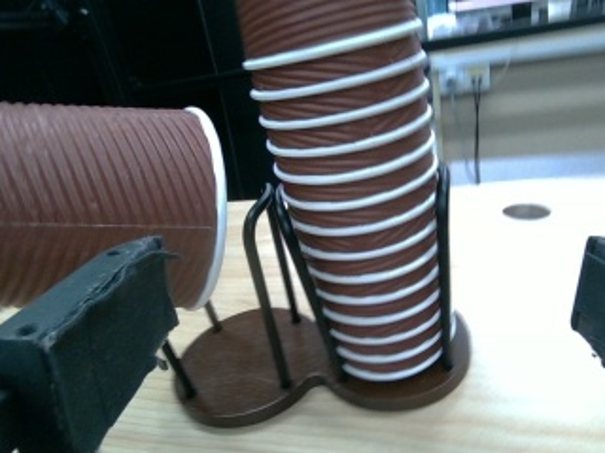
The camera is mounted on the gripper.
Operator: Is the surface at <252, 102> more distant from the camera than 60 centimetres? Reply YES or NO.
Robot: YES.
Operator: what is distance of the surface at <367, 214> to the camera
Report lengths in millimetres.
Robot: 195 millimetres.
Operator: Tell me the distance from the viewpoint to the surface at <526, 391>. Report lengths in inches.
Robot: 9.1 inches.
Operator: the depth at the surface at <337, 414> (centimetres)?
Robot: 24.8 centimetres.
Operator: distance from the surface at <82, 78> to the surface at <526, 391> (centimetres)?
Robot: 143.1 centimetres.
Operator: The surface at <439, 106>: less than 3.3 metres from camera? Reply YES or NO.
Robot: YES.
